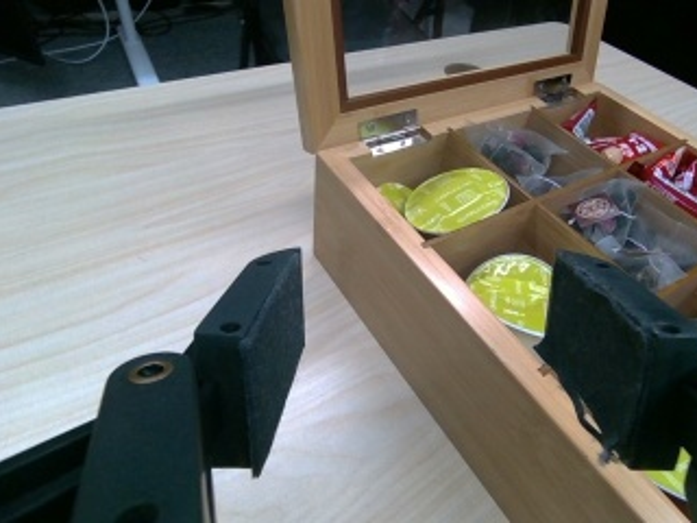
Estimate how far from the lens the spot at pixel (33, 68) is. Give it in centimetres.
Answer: Looks like 166.0 cm.
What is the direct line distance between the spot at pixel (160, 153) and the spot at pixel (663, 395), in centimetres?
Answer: My estimate is 35.3 cm.
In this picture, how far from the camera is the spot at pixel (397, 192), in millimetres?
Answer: 259 mm from the camera.
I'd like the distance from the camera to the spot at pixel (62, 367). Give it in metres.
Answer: Somewhere near 0.234 m.
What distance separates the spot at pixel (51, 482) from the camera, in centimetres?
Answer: Roughly 6.4 cm.
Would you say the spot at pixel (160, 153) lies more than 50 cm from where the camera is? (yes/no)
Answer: No
